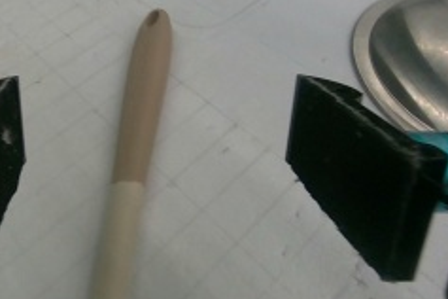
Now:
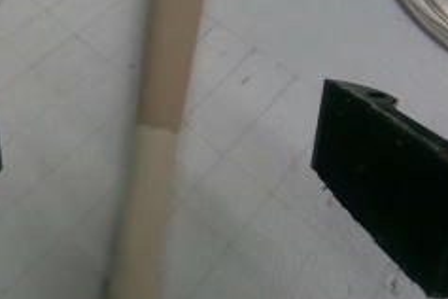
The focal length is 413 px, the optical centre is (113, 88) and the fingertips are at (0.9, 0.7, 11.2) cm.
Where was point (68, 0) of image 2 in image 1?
[91, 81]
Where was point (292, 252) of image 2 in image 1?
[248, 291]
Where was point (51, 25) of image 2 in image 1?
[77, 100]
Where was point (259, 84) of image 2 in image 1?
[237, 153]
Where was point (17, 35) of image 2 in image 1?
[50, 108]
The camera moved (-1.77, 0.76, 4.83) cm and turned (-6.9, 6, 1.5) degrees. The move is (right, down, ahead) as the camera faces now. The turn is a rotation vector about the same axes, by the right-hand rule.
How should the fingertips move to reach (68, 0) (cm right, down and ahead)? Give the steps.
In image 1: (91, 81)
Lens distortion: small
Without the rotation = (91, 81) rotated by (6.9, -6, -1.5) degrees = (46, 32)
Parallax in y = 32 - 0 = 32 px
Pixels from centre = 32 - 88 = -56 px
Depth = (focal length * move down - pixels from centre * move ahead) / parallax = (413 * 0.76 - (-56) * 4.83) / 32 = (313.88 - (-270.48)) / 32 = 584.36 / 32 = 18.3 cm
Right of the camera = (x - centre x) * depth / focal length = (68 - 113) * 18.3 / 413 = -2.0 cm
Down from the camera = (y - centre y) * depth / focal length = (0 - 88) * 18.3 / 413 = -3.9 cm
From the fingertips = (right, down, depth) - fingertips = (-2.0, -3.9, 18.3) - (0.9, 0.7, 11.2) = (-2.9, -4.6, 7.1) cm
Would the fingertips close on that exact spot? no
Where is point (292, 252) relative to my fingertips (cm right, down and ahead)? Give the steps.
In image 1: (248, 291)
Lens distortion: small
Without the rotation = (248, 291) rotated by (6.9, -6, -1.5) degrees = (200, 225)
Parallax in x = 200 - 292 = -92 px
Pixels from centre = 200 - 113 = 87 px
Depth = (focal length * move right - pixels from centre * move ahead) / parallax = (413 * (-1.77) - 87 * 4.83) / (-92) = (-731.01 - 420.21) / (-92) = -1151.22 / (-92) = 12.5 cm
Right of the camera = (x - centre x) * depth / focal length = (292 - 113) * 12.5 / 413 = 5.4 cm
Down from the camera = (y - centre y) * depth / focal length = (252 - 88) * 12.5 / 413 = 5.0 cm
From the fingertips = (right, down, depth) - fingertips = (5.4, 5.0, 12.5) - (0.9, 0.7, 11.2) = (4.5, 4.3, 1.3) cm
Would the fingertips close on that exact spot? no
